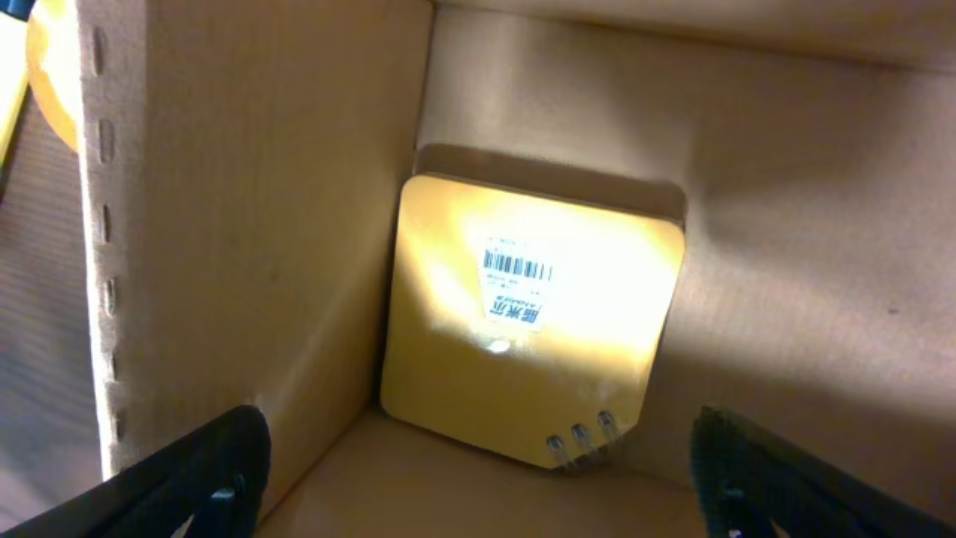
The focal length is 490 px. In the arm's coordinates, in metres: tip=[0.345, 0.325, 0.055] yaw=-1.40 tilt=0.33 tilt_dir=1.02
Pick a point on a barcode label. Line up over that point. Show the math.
Barcode label: at (516, 266)
Going straight down, the gripper lands at: (515, 353)
Error right in the image ≈ 0.000 m
Error up in the image ≈ 0.025 m
Image right, in the arm's axes = (cos(yaw), sin(yaw)) = (cos(-1.40), sin(-1.40)) = (0.170, -0.985)
Image up, in the arm's axes = (-sin(yaw), cos(yaw)) = (0.985, 0.170)
Move = error right × image right + error up × image up = 0.000 × (0.170, -0.985) + 0.025 × (0.985, 0.170) = (0.025, 0.004) m
New position = tip + move = (0.345, 0.325) + (0.025, 0.004) = (0.370, 0.329) m
Distance to move = √(0.025² + 0.004²) = 0.025 m
Lined up already (within 0.02 m)? 0.025 ≥ 0.02, so no
